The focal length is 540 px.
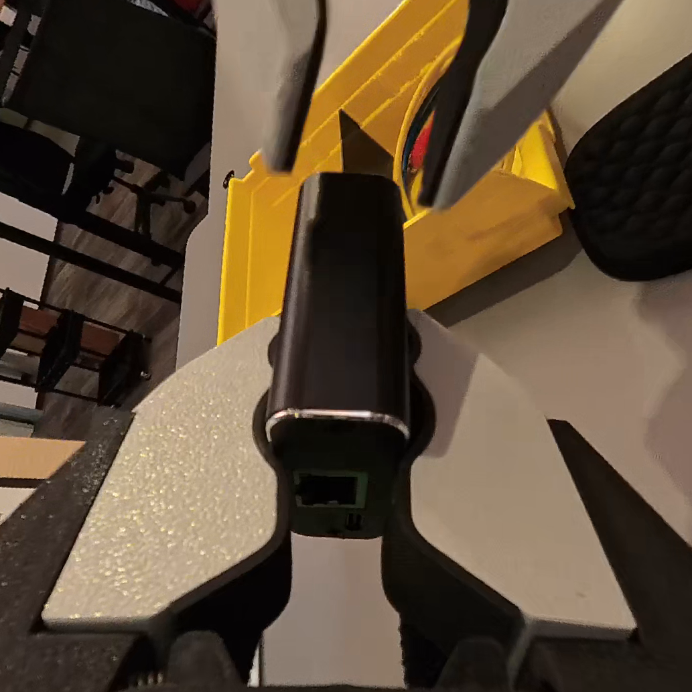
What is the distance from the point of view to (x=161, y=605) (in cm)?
6.3

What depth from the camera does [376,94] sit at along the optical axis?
19.23 inches

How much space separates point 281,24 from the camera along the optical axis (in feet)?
0.268

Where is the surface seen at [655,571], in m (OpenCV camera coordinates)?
(0.039, 0.029, 0.068)

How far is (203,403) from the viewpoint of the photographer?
0.096 metres

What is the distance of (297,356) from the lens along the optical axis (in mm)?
85

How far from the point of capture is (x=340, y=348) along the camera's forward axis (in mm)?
86

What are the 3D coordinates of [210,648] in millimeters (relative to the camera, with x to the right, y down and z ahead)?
(-15, 33, 58)

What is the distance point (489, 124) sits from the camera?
0.302 ft

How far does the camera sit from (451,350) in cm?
11.2

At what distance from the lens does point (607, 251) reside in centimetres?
32.8
